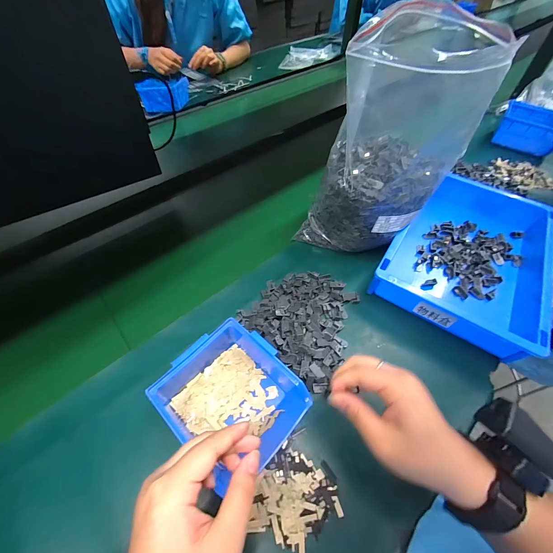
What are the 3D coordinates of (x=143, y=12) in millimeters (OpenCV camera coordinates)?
(-463, -923, 913)

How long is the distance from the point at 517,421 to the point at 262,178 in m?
0.660

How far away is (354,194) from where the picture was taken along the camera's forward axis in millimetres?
355

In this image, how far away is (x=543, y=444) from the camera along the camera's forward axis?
21.5cm

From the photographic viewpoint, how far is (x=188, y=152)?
4.542 feet

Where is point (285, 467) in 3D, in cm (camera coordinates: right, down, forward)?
(0.9, 20.5, 29.6)

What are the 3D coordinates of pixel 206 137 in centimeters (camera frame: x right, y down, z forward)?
(-38.6, -77.1, 146.9)

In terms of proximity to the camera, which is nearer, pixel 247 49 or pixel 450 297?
pixel 450 297

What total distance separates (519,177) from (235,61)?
1147 mm

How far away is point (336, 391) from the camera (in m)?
0.250

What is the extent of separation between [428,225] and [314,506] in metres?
0.474

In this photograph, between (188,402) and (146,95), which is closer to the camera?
(188,402)

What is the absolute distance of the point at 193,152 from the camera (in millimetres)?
1428

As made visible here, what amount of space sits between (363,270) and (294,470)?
29.5 cm

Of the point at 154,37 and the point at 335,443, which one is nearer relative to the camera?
the point at 335,443

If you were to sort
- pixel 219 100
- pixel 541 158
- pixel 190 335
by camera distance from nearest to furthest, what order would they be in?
pixel 190 335
pixel 541 158
pixel 219 100

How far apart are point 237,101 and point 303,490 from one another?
1.051m

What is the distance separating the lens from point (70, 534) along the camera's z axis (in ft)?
0.945

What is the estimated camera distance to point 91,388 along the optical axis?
0.349 m

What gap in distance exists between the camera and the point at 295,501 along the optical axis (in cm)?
28.1

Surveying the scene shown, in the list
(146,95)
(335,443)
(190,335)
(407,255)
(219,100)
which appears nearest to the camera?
(335,443)

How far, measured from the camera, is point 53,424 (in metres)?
0.329

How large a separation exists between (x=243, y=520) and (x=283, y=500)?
125 mm
